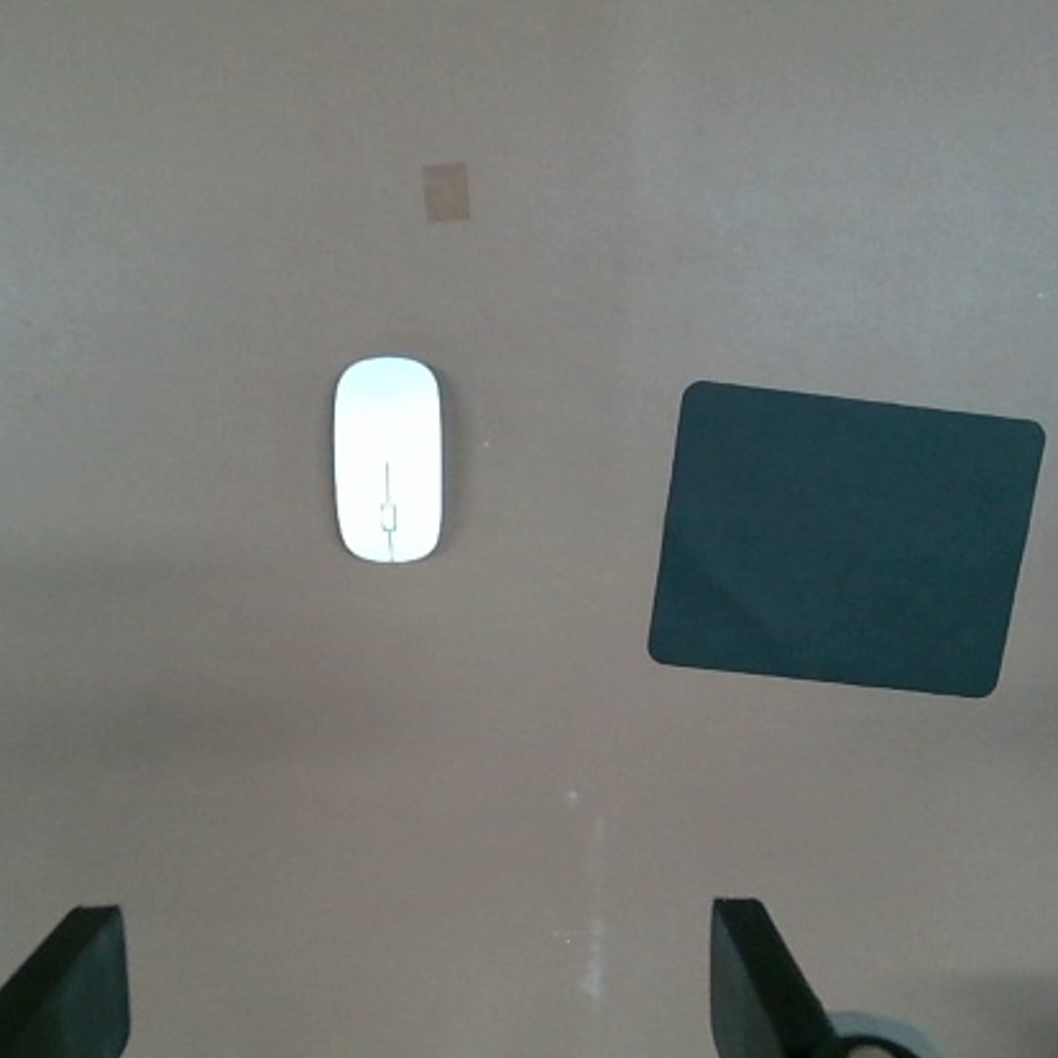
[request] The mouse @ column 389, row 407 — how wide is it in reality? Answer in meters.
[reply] 0.057 m
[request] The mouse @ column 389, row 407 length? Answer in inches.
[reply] 4.4 in
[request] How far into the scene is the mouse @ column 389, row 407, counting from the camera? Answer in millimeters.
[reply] 534 mm
